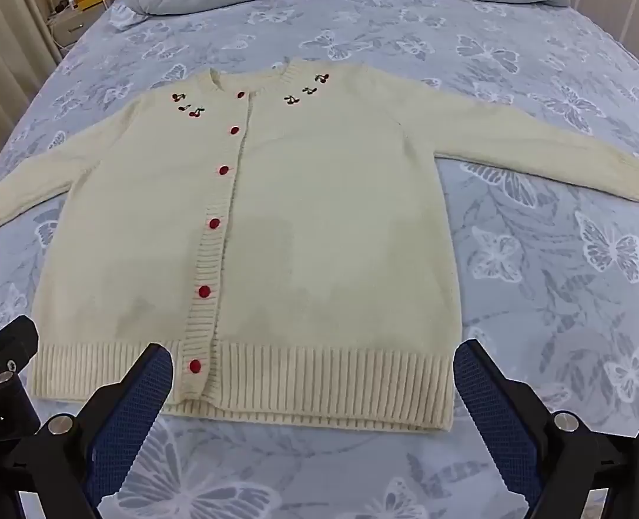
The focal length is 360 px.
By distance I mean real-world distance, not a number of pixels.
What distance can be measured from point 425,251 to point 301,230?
0.428 ft

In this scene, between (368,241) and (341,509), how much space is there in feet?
0.840

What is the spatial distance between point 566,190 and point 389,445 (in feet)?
1.246

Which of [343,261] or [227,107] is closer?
[343,261]

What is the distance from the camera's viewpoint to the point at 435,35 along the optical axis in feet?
2.026

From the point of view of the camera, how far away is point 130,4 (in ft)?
2.487

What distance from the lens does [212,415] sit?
0.289 metres

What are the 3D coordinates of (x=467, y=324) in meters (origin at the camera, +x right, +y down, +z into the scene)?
(0.138, 0.061, 0.318)

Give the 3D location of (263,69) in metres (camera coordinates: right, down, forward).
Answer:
(-0.097, -0.332, 0.570)

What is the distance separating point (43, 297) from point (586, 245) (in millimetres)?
663

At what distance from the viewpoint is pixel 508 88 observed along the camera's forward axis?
1.679ft

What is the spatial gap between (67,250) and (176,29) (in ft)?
2.174

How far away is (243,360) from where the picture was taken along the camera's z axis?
0.312 metres

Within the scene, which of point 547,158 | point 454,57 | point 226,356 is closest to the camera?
point 226,356

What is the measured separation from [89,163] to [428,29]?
70.0 centimetres

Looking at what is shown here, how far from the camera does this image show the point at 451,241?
364 mm

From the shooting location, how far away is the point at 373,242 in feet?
1.213

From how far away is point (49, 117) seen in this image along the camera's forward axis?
1.902 ft

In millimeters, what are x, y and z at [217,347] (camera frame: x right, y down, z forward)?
(-93, 81, 316)

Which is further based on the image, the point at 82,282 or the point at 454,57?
the point at 454,57

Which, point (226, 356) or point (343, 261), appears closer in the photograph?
point (226, 356)

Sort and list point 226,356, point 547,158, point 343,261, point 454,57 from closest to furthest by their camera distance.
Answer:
point 226,356 → point 343,261 → point 547,158 → point 454,57

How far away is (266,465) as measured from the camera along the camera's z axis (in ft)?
0.873
